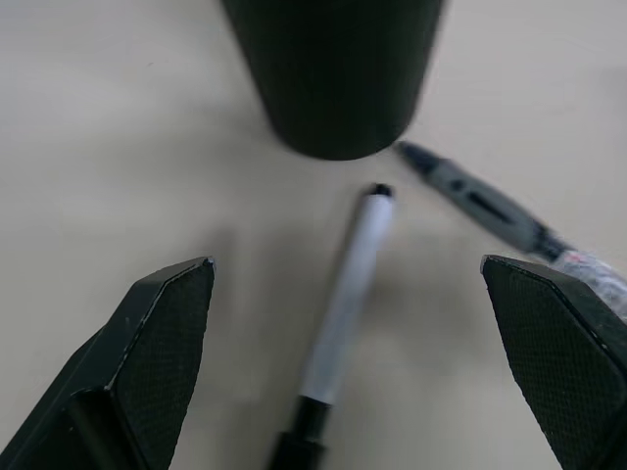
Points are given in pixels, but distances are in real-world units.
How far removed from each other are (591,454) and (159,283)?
0.081 m

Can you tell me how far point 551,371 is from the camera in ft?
0.237

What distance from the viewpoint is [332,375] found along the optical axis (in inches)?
4.51

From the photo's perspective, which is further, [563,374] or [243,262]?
[243,262]

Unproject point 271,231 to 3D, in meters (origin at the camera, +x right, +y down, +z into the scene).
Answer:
(-0.016, -0.002, 0.140)

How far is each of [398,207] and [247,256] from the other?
0.057 m

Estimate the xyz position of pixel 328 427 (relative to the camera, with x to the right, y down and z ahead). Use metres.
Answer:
(0.004, 0.054, 0.108)

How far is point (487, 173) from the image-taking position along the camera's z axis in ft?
0.466

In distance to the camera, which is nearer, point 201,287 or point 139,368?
point 139,368

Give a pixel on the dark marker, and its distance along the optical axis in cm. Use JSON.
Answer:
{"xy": [480, 206], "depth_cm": 13.2}

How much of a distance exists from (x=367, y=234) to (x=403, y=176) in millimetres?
28

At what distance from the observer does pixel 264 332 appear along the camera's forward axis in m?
0.123

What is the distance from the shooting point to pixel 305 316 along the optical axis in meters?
0.125

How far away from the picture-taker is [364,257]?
13.2cm

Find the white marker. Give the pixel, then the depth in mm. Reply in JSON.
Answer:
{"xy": [343, 295], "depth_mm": 126}

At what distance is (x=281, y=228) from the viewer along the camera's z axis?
14.1 centimetres

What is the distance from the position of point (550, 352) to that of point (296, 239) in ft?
0.282

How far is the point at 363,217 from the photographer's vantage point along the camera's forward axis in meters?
0.139

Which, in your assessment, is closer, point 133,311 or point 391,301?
point 133,311
